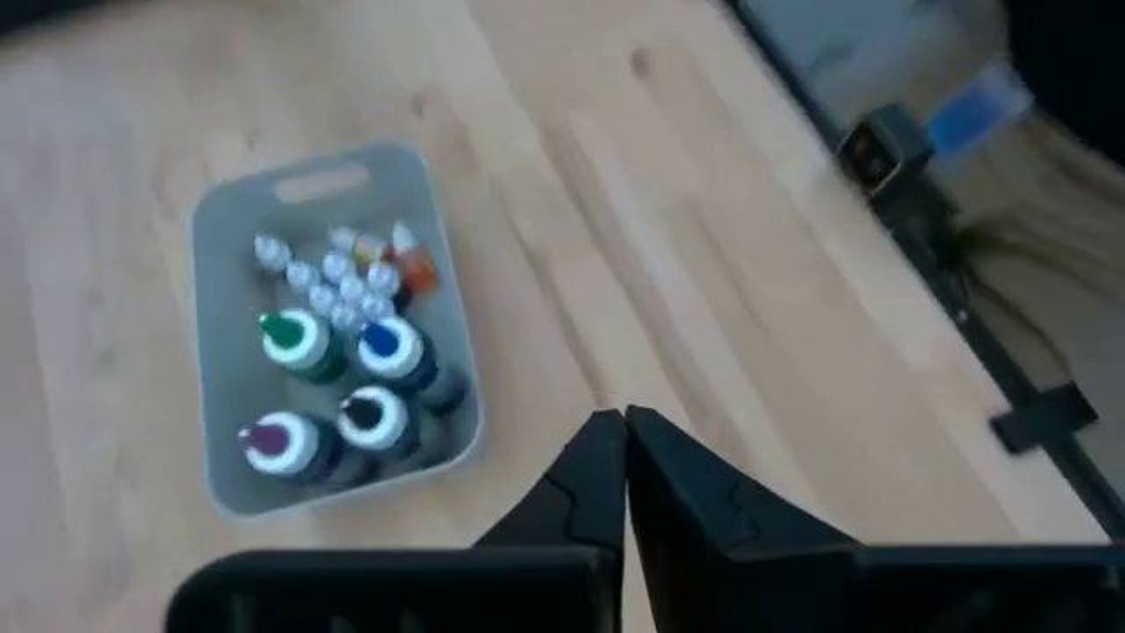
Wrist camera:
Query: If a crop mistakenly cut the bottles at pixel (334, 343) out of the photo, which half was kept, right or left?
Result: Right.
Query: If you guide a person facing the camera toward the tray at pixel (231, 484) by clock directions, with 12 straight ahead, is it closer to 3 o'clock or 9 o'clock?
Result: 3 o'clock.
